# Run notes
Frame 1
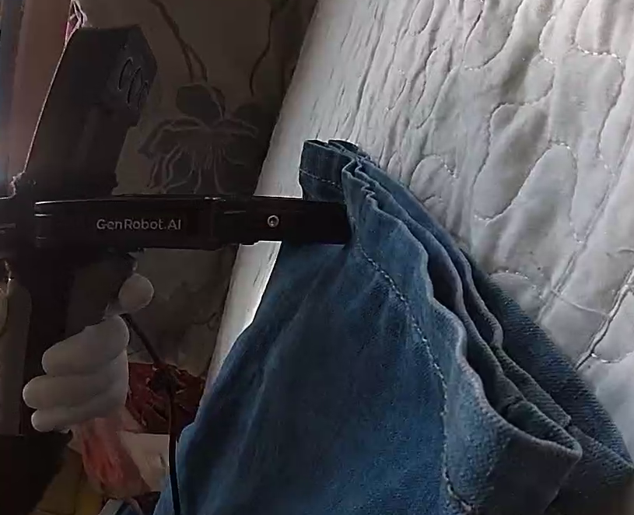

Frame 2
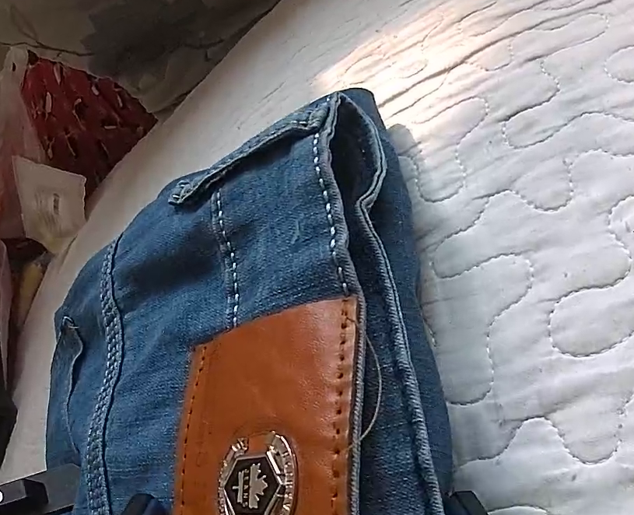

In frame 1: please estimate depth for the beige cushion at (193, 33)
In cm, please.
42.3 cm
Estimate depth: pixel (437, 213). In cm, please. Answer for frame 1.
13.4 cm
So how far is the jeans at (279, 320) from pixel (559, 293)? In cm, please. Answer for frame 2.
6.7 cm
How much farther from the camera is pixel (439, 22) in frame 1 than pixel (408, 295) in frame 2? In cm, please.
3.4 cm
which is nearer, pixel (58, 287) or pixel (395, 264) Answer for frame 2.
pixel (395, 264)
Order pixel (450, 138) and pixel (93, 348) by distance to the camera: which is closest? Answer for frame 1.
pixel (450, 138)
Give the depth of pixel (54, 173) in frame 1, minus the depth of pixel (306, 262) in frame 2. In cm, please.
7.9 cm
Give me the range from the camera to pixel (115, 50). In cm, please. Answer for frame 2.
43.1 cm
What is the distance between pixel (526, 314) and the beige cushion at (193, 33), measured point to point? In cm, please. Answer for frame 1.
43.6 cm
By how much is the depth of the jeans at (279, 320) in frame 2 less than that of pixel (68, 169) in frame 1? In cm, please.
8.7 cm
